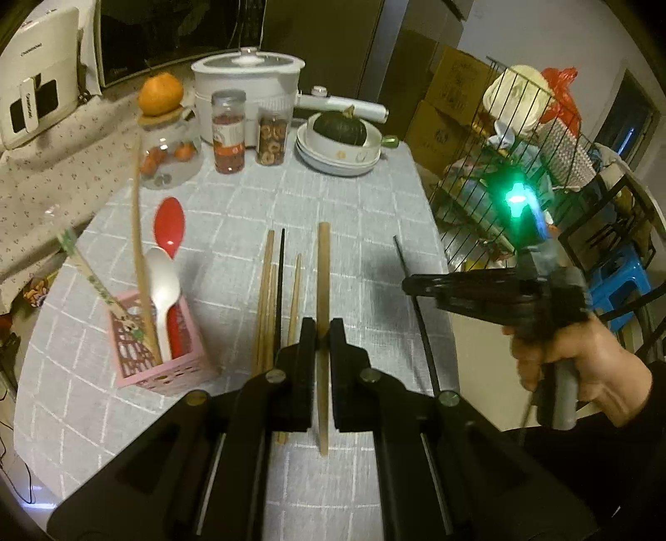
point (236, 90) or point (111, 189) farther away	point (111, 189)
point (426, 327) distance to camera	312 mm
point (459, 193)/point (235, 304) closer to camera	point (235, 304)
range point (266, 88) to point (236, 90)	63 mm
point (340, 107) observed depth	477 mm
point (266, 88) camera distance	368 mm
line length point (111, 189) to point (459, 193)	844 mm
